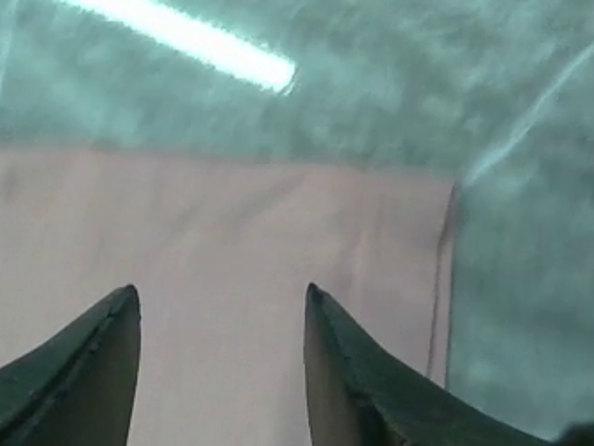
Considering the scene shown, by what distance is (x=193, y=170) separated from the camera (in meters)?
0.231

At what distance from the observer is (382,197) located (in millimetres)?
223

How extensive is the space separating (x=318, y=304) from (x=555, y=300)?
0.114 m

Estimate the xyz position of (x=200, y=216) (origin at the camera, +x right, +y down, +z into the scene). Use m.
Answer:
(-0.032, -0.002, 0.234)

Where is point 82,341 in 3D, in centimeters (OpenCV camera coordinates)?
(-3.4, 1.9, 10.8)

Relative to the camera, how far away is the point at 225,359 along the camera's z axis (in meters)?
0.240

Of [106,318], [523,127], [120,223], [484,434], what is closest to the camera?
[484,434]

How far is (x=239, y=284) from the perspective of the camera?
0.771ft

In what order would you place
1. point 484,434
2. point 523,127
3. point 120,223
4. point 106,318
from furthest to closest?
1. point 120,223
2. point 523,127
3. point 106,318
4. point 484,434

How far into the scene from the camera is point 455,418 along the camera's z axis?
82mm

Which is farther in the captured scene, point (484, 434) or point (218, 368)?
point (218, 368)

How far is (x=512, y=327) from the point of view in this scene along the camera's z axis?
8.76 inches

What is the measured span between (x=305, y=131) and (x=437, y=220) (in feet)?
0.163

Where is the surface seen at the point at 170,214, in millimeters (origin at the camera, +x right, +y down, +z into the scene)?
(-43, -3, 235)

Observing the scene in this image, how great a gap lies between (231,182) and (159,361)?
2.70 inches

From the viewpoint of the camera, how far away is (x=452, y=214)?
0.723 ft

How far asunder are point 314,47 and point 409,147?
0.043m

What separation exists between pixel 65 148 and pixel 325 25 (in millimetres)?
98

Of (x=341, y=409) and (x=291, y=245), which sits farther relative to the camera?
(x=291, y=245)

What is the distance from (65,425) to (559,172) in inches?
6.68

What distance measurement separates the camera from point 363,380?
94mm

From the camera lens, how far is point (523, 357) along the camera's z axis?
0.223 m

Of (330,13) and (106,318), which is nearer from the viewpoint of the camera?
(106,318)
